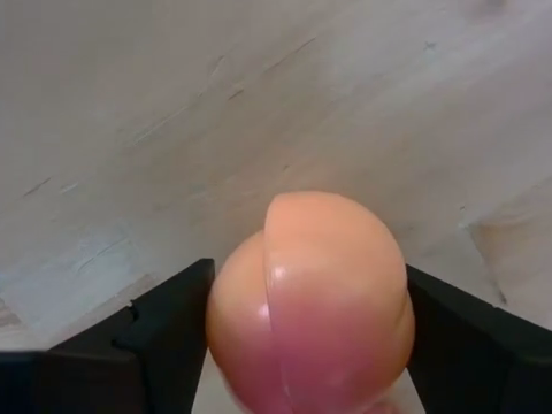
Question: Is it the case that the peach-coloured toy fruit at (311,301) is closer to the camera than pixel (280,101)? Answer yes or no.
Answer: yes

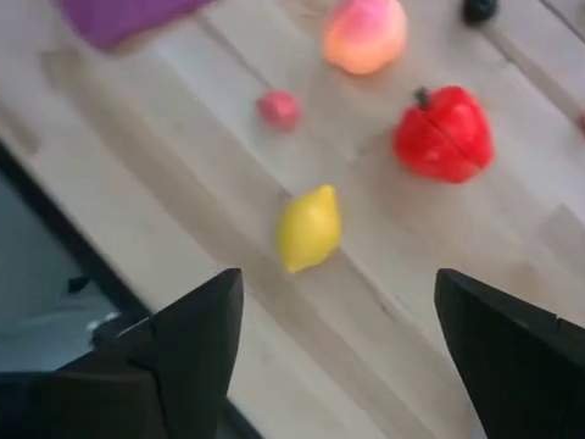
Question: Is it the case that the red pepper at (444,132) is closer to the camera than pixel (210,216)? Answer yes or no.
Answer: yes

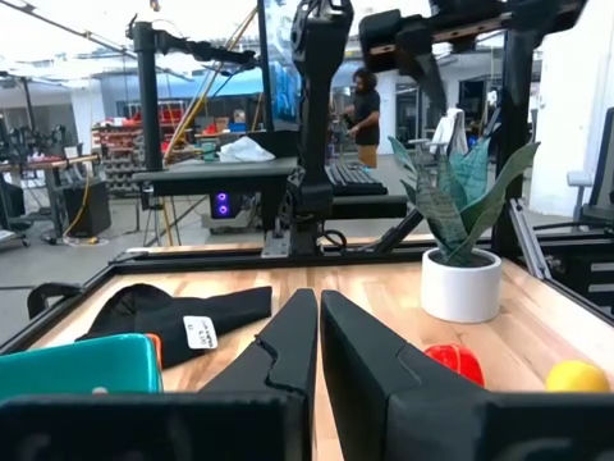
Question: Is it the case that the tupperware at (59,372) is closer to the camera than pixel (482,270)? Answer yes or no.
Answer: yes

